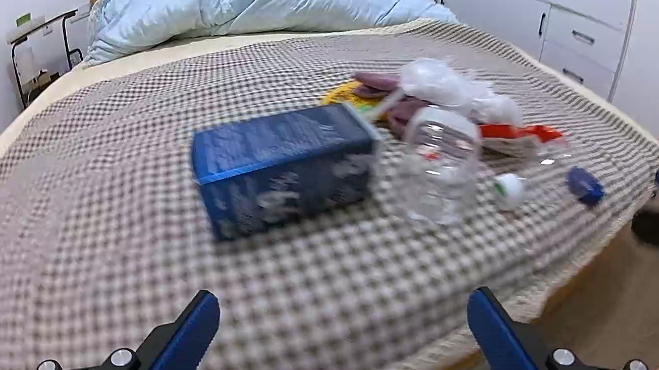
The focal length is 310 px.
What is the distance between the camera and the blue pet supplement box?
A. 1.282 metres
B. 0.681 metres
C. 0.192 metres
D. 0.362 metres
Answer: C.
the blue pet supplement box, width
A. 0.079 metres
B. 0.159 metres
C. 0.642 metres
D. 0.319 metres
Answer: A.
